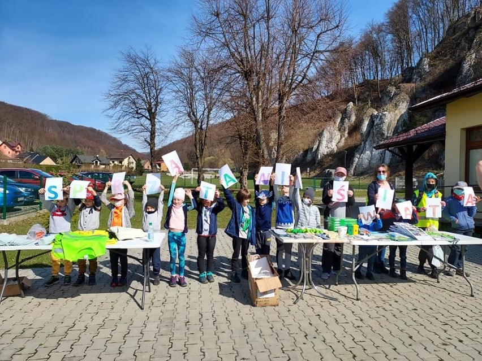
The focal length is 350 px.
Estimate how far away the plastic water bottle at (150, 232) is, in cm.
514.1
